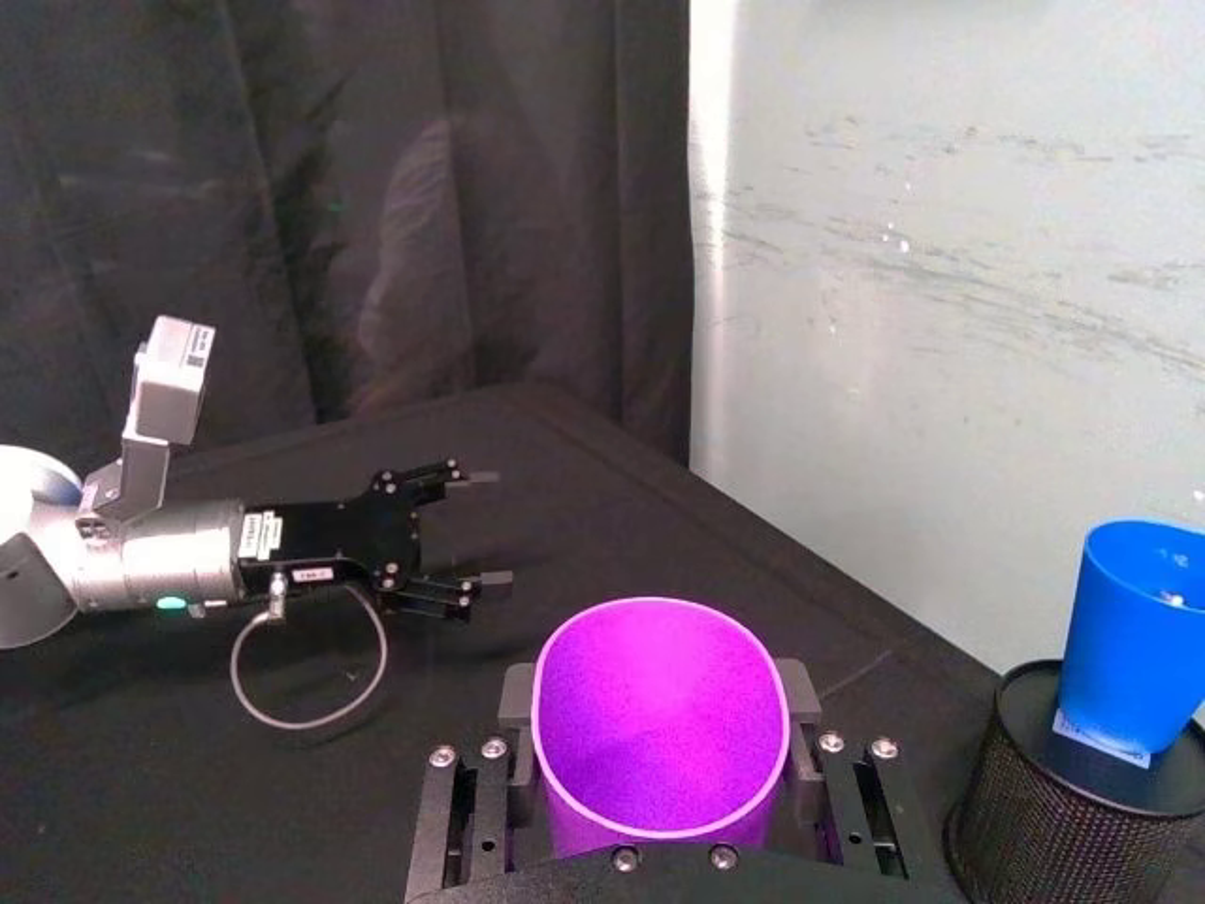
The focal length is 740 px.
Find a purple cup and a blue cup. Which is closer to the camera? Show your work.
Purple cup: pixel (659, 701), depth ≈ 16.9 cm
Blue cup: pixel (1132, 688), depth ≈ 28.9 cm
Comparison: 16.9 < 28.9
Closer to the camera: purple cup
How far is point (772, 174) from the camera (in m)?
0.909
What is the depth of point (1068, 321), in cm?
63.7
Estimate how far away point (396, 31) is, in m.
0.726
